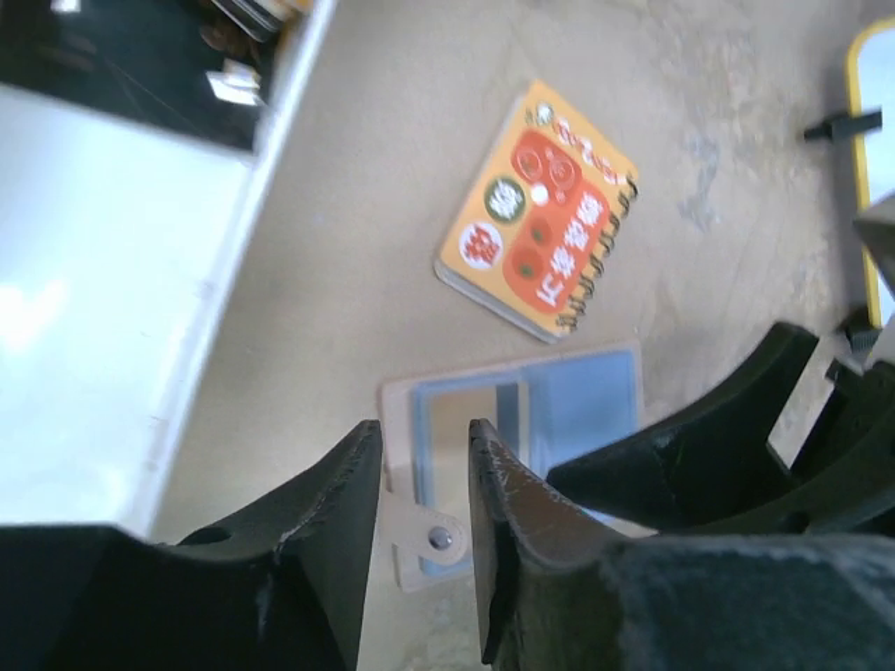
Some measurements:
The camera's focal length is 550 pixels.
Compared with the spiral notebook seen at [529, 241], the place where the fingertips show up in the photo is lower.
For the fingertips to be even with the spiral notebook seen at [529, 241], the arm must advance 13 centimeters.
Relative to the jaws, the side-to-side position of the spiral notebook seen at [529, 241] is 5 centimeters right.
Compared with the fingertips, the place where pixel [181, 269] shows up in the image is higher.
